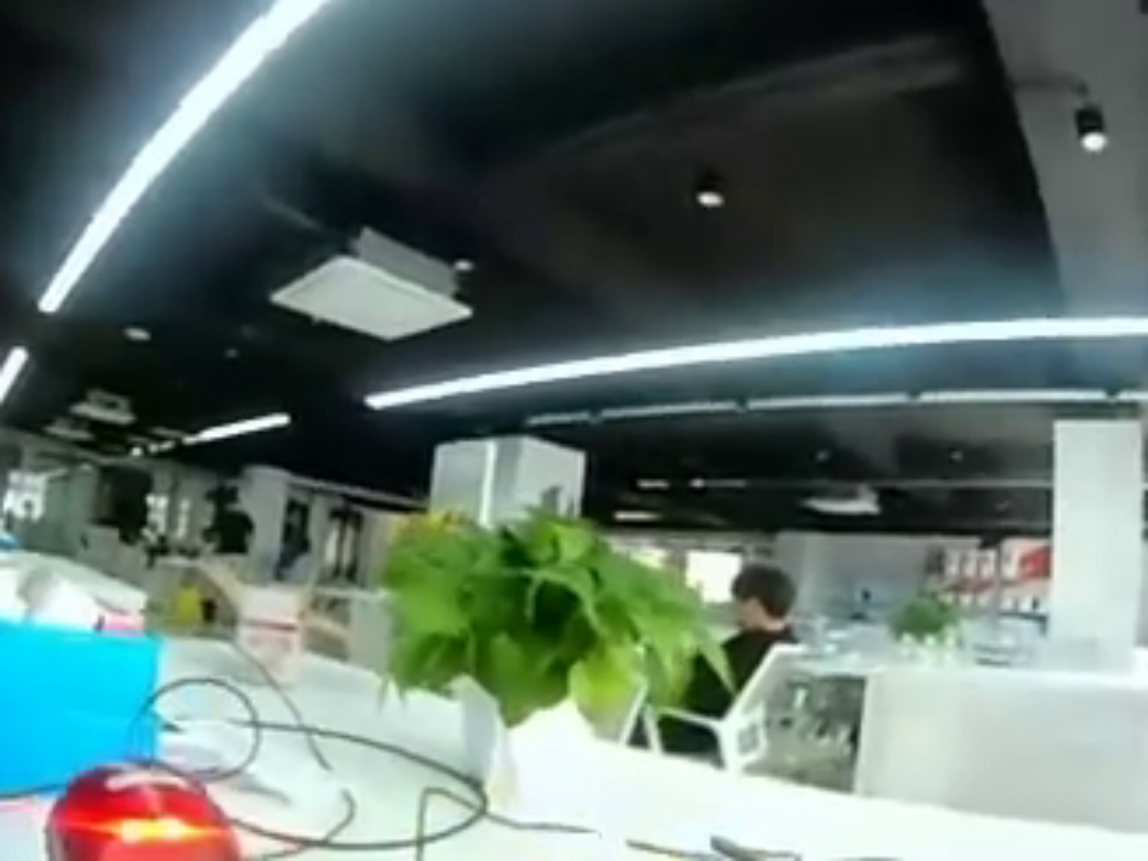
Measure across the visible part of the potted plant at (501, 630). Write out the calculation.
Actual size ≈ 28.0 cm
Edges: (394, 682), (640, 564)
Size in pixels = √((640 − 394)² + (682 − 564)²) = 273 px
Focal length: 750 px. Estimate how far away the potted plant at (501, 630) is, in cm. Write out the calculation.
Depth = focal length × actual size / size in pixels = 750 × 28.0 / 273 = 76.9 cm
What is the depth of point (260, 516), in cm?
502.4
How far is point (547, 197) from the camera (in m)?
3.154
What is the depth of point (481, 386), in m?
4.950
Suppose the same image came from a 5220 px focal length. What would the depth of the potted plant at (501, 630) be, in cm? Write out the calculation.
Depth = focal length × actual size / size in pixels = 5220 × 28.0 / 273 = 535.4 cm
